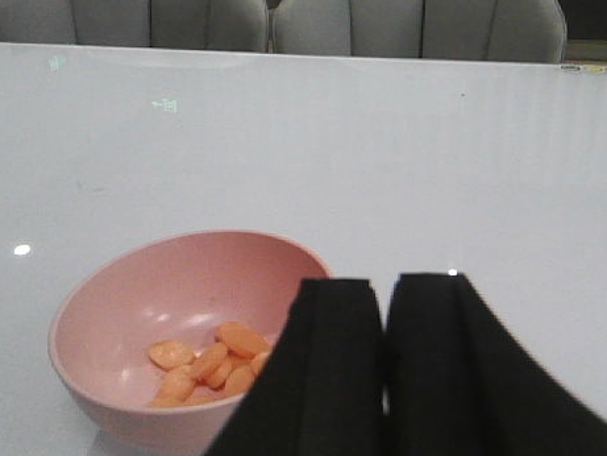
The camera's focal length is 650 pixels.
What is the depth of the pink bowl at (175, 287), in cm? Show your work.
Physical size ≈ 12.6 cm
Edge pixels: (100, 426), (237, 231)
Apparent size = sqrt((237 - 100)^2 + (426 - 231)^2) = 238 px
Distance = focal length * physical size / apparent size = 650 * 12.6 / 238 = 34.4 cm
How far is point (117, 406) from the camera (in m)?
0.27
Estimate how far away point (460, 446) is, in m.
0.08
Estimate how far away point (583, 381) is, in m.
0.35
